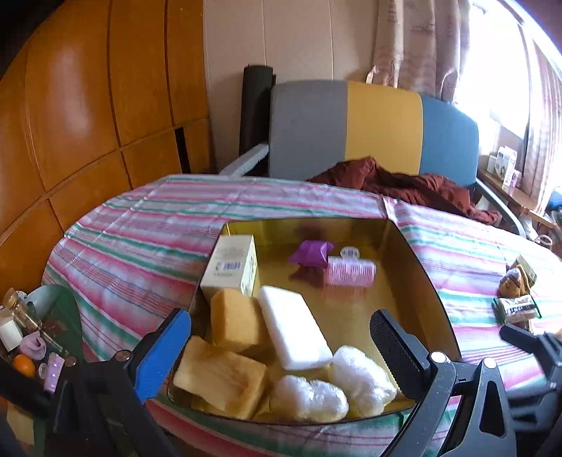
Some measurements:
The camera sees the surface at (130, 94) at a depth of 0.586 m.
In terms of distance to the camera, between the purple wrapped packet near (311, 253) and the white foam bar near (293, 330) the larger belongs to the purple wrapped packet.
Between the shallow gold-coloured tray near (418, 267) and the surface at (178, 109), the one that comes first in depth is the shallow gold-coloured tray near (418, 267).
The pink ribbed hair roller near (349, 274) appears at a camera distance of 0.266 m.
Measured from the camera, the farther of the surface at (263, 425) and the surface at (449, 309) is the surface at (449, 309).
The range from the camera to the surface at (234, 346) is 0.173 m.
